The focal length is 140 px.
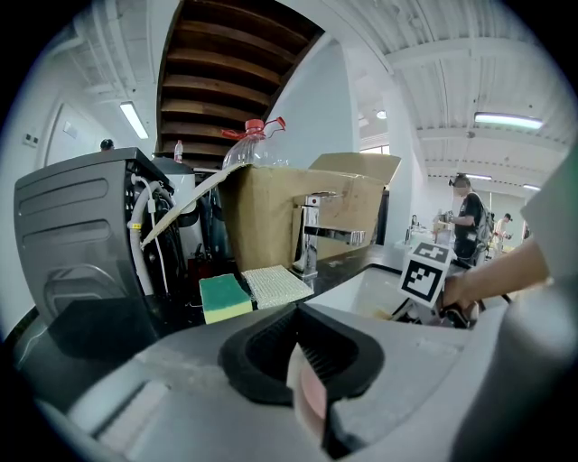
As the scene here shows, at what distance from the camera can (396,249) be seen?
20.77 inches

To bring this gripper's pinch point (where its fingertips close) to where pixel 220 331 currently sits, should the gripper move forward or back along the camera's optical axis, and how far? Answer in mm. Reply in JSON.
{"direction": "back", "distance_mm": 51}

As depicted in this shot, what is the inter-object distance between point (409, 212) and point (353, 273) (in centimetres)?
132.6

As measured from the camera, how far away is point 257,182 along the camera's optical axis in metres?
0.249

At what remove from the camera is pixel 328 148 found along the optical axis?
0.874 metres

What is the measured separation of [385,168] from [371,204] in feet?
0.873

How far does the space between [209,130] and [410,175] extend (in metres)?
2.264

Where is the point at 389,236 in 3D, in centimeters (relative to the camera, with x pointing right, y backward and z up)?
(105.7, -129.9, -2.9)

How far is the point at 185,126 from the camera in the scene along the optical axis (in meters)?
1.093

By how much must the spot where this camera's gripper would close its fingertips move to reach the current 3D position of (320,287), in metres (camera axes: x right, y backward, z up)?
(0.045, -0.138, -0.049)

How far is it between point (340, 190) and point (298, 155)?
977 mm

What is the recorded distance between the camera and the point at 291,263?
0.315 m

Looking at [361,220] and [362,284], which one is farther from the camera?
[361,220]

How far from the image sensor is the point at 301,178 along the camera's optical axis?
277mm

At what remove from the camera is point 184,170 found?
80.7cm

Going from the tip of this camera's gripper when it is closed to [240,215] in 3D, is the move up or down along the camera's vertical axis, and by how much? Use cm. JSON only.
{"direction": "up", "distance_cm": 9.7}

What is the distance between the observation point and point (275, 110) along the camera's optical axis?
4.301 feet

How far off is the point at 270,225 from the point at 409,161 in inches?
62.18

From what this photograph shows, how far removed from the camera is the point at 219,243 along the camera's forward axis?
1.123 metres

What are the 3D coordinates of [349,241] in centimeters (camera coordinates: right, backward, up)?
(8.2, -18.6, -1.0)

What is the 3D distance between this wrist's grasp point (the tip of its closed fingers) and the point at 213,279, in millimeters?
170

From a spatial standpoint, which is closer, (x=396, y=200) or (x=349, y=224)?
(x=349, y=224)

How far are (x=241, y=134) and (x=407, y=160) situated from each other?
5.000 feet

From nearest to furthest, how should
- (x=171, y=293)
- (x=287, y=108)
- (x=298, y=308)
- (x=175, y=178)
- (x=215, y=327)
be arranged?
(x=215, y=327)
(x=298, y=308)
(x=171, y=293)
(x=175, y=178)
(x=287, y=108)

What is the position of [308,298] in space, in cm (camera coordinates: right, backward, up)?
(2.8, -22.1, -11.0)

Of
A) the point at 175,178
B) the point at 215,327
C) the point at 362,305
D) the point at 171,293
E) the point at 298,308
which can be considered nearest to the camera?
the point at 215,327

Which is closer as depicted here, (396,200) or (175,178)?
(175,178)
